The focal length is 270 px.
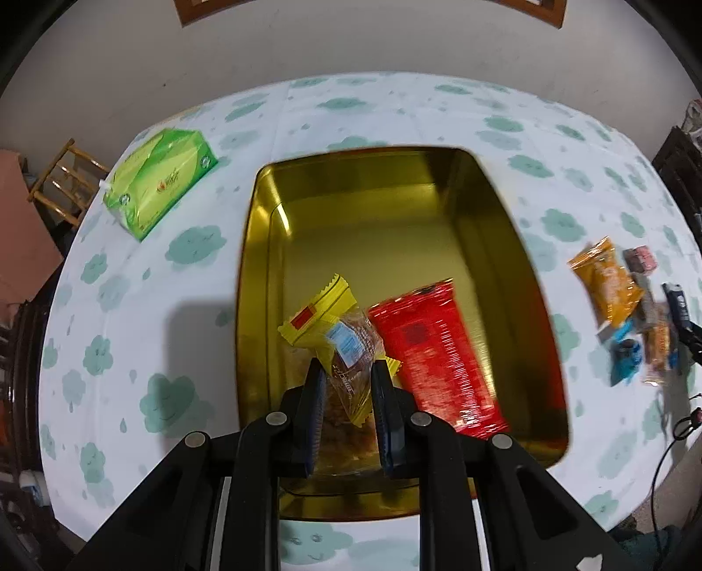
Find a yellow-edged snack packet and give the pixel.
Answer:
(347, 346)

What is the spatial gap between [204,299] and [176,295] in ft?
0.111

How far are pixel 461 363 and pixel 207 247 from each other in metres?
0.227

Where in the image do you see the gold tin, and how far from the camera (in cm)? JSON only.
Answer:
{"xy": [518, 281], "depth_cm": 15.4}

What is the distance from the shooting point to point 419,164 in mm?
200

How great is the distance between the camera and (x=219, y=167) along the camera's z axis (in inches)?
10.48

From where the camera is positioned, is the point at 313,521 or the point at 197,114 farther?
the point at 197,114

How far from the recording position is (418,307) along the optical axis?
0.170 meters

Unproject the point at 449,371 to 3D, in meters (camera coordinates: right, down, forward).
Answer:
(0.060, 0.044, 0.151)

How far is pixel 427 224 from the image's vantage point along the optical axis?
8.36 inches

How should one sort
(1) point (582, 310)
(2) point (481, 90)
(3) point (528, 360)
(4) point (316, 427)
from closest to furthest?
(4) point (316, 427) < (3) point (528, 360) < (1) point (582, 310) < (2) point (481, 90)

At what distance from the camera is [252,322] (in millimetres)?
154

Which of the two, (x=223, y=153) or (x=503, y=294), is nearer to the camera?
(x=503, y=294)

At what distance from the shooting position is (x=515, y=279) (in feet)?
0.516

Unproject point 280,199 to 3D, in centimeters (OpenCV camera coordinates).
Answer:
(-6.0, -8.5, 21.5)

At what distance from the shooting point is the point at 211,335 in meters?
0.186

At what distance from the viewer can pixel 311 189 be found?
0.214 meters

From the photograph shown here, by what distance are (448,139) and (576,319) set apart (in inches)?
9.32

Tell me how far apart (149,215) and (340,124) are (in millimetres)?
247
